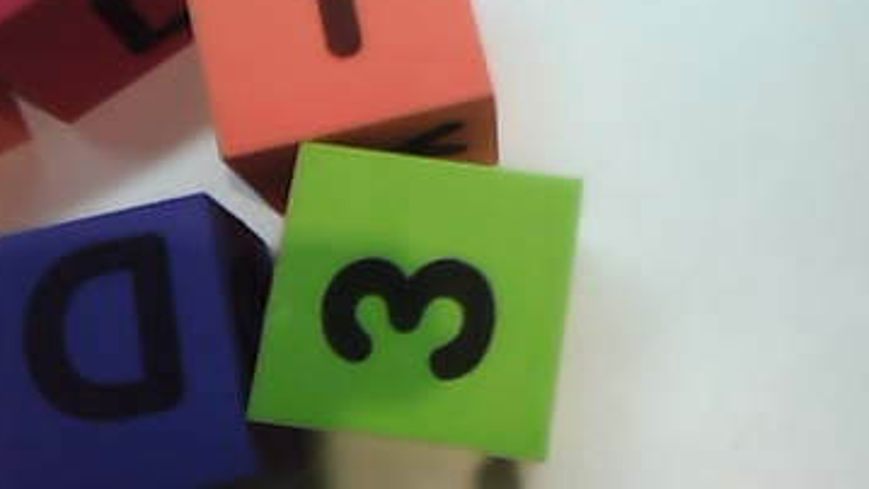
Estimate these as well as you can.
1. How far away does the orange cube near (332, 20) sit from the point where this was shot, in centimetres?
about 20.2cm
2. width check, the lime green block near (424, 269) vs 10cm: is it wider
no
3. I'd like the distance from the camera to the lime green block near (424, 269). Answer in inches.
about 7.5in
